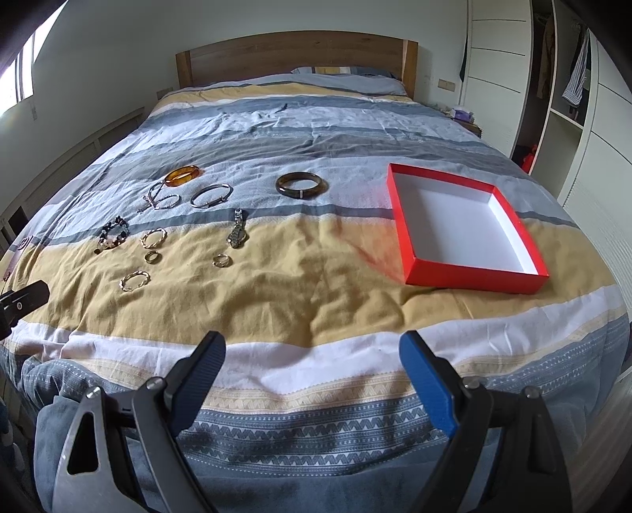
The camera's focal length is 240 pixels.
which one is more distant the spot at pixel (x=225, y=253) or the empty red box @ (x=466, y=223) the empty red box @ (x=466, y=223)
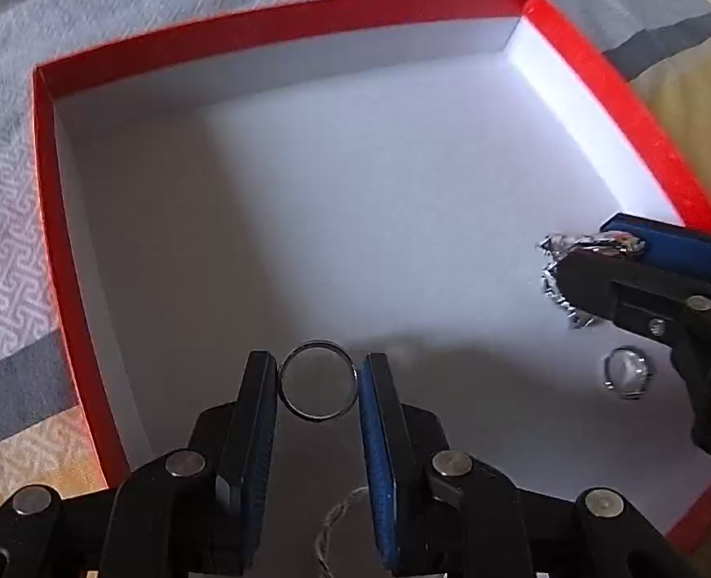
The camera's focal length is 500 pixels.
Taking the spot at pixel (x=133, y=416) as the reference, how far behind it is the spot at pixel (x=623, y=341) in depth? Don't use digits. five centimetres
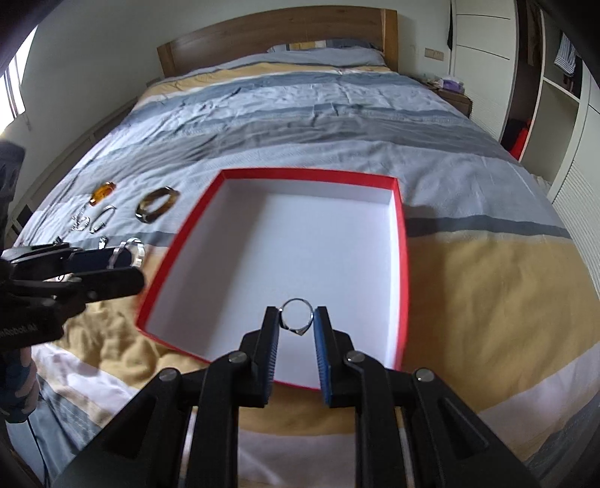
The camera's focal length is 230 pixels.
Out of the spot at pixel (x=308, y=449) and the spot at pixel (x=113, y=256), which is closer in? the spot at pixel (x=308, y=449)
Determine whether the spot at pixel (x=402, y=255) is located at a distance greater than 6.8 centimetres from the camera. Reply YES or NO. YES
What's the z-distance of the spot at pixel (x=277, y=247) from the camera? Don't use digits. twenty-three centimetres
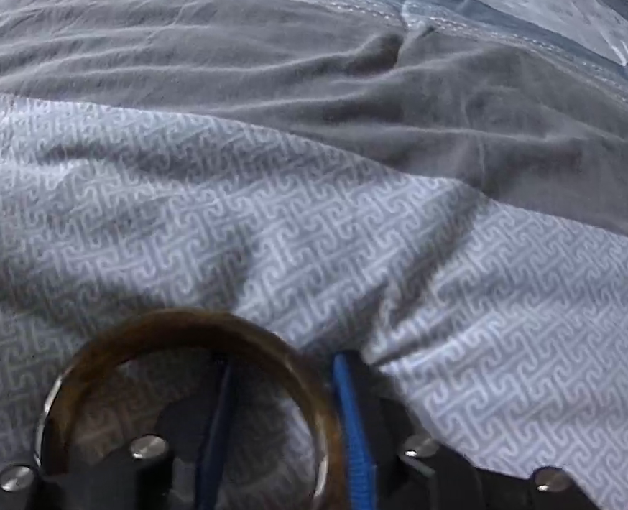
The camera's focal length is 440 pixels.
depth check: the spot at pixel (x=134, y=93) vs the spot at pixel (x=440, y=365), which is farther the spot at pixel (x=134, y=93)
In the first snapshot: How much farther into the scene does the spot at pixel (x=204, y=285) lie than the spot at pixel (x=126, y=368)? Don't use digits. seven centimetres
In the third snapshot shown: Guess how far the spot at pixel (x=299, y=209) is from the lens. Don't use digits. twenty-six centimetres
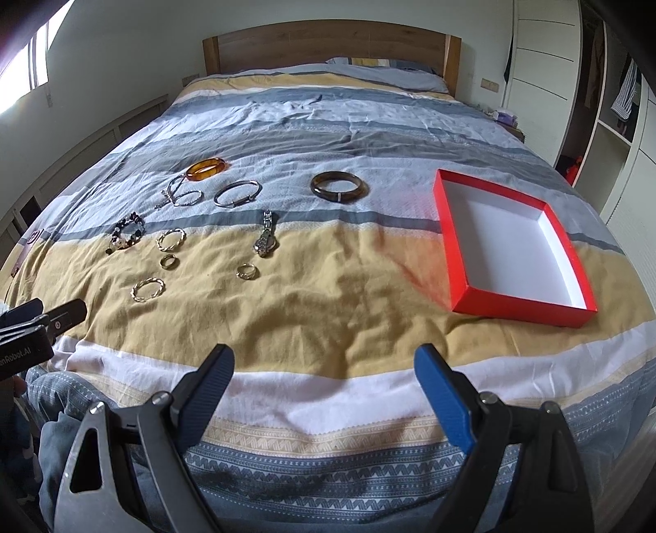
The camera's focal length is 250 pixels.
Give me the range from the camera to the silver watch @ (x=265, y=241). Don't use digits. twenty-six centimetres
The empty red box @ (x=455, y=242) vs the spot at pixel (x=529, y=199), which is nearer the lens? the empty red box @ (x=455, y=242)
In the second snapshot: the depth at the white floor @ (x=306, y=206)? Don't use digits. sixteen centimetres
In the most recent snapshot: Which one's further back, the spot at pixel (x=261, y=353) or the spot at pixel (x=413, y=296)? the spot at pixel (x=413, y=296)
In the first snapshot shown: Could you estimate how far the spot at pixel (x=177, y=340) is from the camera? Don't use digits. nineteen centimetres
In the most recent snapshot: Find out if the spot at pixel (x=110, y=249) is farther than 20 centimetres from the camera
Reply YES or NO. YES
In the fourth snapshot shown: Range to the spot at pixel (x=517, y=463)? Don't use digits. nine centimetres
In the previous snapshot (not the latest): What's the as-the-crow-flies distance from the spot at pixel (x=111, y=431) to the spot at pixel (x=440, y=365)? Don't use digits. eight centimetres
